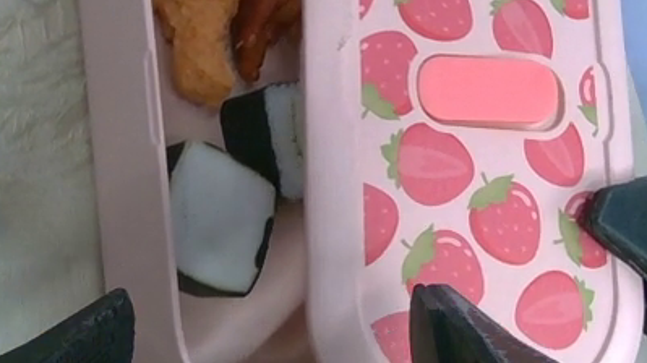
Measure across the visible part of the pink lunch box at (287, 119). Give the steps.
Real size ≈ 15.8 cm
Edges: (91, 137), (626, 90)
Apparent size = √((626 - 91)² + (137 - 90)²) = 537 px
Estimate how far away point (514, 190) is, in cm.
18.9
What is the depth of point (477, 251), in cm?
18.2
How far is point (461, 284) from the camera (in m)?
0.179
